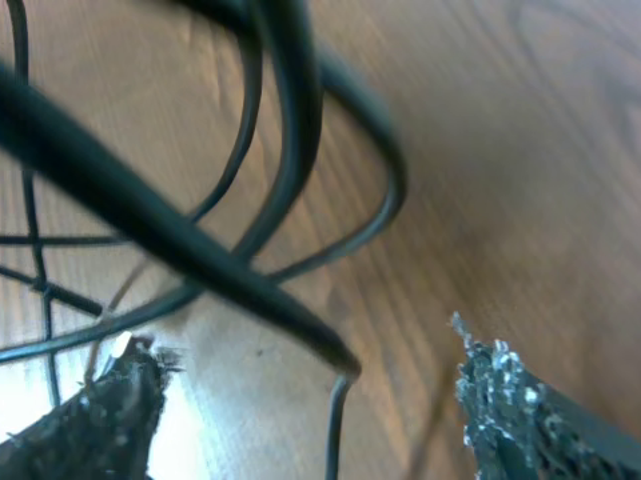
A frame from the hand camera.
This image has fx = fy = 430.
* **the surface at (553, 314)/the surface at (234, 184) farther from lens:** The surface at (234, 184).
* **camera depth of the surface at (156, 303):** 10 inches.
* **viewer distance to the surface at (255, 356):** 9 inches.
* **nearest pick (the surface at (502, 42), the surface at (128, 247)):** The surface at (128, 247).
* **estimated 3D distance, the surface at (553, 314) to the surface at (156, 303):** 9 inches.
